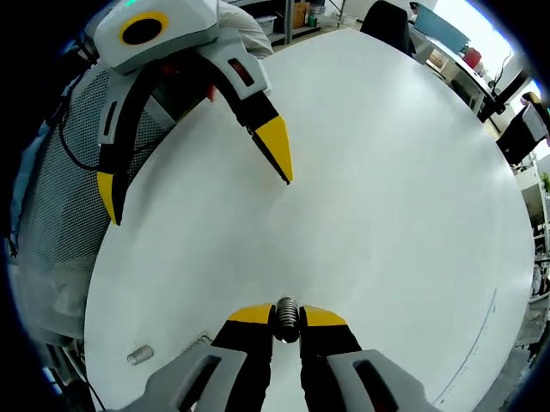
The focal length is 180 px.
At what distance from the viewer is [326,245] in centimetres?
15.2

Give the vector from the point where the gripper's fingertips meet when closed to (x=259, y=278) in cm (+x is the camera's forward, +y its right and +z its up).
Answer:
(2.0, -2.3, 1.1)

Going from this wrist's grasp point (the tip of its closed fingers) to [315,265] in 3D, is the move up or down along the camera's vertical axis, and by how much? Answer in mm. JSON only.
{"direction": "up", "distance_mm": 21}

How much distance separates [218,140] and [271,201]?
90 millimetres

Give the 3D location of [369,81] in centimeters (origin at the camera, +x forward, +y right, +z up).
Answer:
(20.3, 13.7, 21.4)

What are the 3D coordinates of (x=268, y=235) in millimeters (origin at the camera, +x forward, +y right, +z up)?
(153, -12, -15)

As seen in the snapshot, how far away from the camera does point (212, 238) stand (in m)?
0.152

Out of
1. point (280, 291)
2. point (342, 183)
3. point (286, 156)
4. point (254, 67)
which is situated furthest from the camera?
point (342, 183)

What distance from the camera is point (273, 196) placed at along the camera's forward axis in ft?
0.527

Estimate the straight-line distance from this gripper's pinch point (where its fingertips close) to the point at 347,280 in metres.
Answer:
0.057

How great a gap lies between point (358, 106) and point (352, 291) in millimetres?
215

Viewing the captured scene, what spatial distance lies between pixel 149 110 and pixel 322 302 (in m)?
0.285

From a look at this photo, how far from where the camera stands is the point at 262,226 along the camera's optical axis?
155mm

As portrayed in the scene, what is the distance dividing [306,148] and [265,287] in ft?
0.444

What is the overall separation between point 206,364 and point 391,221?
182 mm

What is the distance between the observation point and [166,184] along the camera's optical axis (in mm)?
162

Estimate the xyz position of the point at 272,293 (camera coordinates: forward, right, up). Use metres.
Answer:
(0.143, -0.008, -0.063)

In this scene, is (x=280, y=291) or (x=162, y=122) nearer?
(x=280, y=291)

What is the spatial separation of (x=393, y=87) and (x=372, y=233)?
26.3 cm

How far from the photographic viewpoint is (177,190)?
161mm

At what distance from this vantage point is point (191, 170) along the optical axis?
0.542ft

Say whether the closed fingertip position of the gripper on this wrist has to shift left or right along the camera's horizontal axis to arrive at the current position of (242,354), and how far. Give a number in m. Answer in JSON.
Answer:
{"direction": "left", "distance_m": 0.018}

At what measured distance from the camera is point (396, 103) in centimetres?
19.6

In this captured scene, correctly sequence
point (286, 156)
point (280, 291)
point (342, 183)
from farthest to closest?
point (342, 183) > point (280, 291) > point (286, 156)

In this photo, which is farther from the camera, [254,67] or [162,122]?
[162,122]

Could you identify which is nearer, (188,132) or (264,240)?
(264,240)

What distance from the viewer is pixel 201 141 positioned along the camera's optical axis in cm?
17.2
